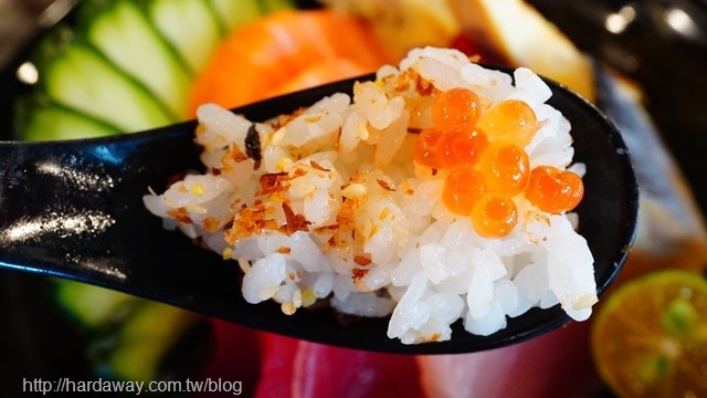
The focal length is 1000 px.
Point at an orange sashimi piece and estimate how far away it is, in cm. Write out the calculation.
Position in the image: (284, 56)
Edge pixels: (196, 81), (370, 32)
Size in the image = sqrt((370 - 196)^2 + (81 - 32)^2) = 181 px
True size ≈ 3.7 cm
Depth = focal length * true size / size in the image = 1000 * 3.7 / 181 = 20.4 cm
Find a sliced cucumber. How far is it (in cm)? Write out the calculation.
Position in the image: (101, 91)
Edge pixels: (50, 64), (165, 124)
Size in the image = sqrt((165 - 50)^2 + (124 - 64)^2) = 130 px
True size ≈ 2.5 cm
Depth = focal length * true size / size in the image = 1000 * 2.5 / 130 = 19.2 cm
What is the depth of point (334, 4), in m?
0.217
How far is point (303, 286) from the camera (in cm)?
13.5
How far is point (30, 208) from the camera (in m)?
0.129
